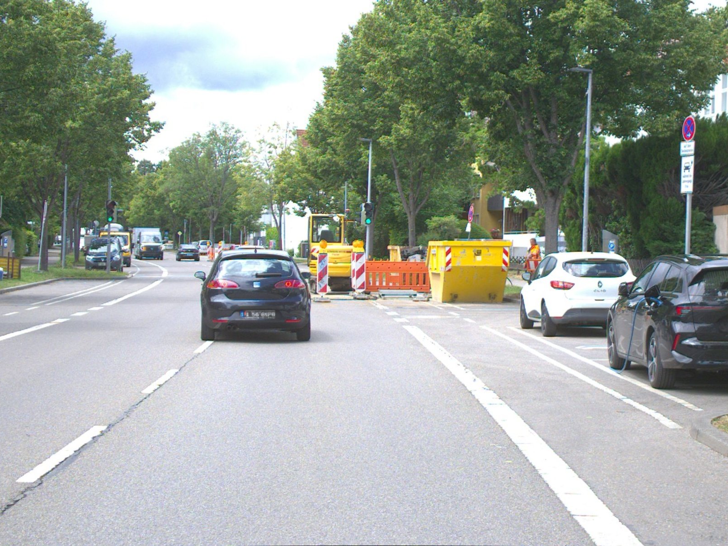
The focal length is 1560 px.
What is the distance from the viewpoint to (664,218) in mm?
43448

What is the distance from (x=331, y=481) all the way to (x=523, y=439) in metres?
2.73

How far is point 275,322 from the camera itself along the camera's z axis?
2349 cm

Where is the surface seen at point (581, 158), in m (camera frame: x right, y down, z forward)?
(5.93, -3.10, 42.48)

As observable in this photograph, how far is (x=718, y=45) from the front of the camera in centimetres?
4045

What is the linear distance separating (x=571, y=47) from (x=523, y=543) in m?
34.2

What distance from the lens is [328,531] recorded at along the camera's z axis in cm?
832

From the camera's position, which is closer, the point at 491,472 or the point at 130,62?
the point at 491,472

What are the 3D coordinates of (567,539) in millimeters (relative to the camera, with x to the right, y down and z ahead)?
(1070, 1394, 8199)

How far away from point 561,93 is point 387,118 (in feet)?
102

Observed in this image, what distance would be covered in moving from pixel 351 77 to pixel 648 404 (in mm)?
57581

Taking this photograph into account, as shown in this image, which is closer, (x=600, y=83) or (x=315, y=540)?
(x=315, y=540)

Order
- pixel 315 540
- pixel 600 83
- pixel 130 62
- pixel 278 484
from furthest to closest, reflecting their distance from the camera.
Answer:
pixel 130 62, pixel 600 83, pixel 278 484, pixel 315 540

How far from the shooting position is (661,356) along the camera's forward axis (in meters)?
17.1

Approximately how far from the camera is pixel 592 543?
8.15 m

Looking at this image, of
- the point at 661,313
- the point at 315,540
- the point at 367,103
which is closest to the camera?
the point at 315,540

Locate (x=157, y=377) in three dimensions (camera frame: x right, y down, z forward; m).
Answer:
(-2.38, 1.20, 17.99)

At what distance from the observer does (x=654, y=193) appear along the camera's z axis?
4524cm

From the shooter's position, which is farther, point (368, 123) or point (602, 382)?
point (368, 123)

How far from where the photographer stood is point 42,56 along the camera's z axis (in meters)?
41.0

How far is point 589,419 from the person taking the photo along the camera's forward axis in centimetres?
1396

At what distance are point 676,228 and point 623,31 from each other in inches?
249

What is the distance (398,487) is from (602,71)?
30.6 metres
